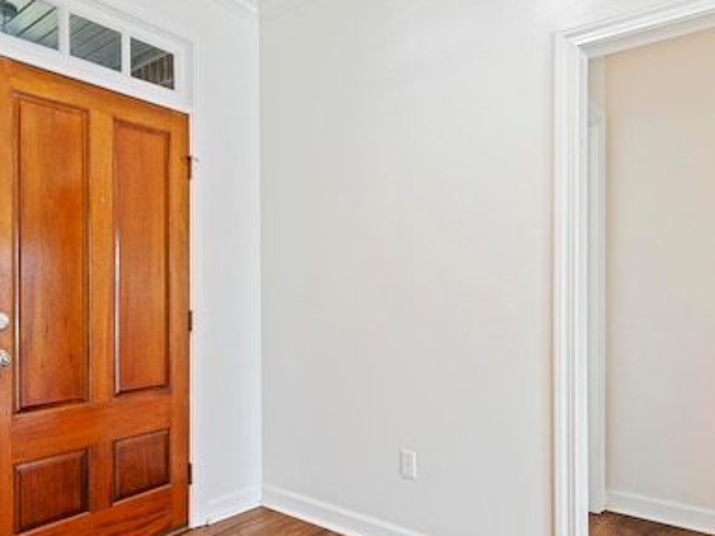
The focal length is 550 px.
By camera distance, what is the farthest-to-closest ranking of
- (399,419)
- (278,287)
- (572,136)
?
(278,287) → (399,419) → (572,136)

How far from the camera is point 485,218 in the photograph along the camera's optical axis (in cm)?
229

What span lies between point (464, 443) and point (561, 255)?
0.88 m

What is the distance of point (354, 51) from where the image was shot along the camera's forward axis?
273 centimetres

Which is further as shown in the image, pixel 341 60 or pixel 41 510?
pixel 341 60

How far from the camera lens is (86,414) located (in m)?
2.24

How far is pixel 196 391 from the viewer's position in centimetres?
268

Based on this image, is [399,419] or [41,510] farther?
[399,419]

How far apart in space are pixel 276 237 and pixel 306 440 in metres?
1.09

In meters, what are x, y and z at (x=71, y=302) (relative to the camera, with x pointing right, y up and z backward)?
(-1.17, -0.14, -2.21)

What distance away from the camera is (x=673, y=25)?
6.34ft

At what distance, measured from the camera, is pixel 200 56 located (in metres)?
2.76

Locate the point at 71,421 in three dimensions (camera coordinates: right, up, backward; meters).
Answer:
(-1.17, -0.63, -2.19)

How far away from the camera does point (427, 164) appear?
96.8 inches

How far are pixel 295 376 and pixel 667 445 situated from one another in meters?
1.96

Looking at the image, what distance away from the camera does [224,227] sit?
2.87m

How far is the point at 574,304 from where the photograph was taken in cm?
205

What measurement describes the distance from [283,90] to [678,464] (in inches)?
111

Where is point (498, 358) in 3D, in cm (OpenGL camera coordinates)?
(56, -37, -223)

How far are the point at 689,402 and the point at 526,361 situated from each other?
1245mm

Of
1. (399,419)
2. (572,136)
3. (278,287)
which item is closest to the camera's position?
(572,136)

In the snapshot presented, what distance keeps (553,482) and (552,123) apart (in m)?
1.34
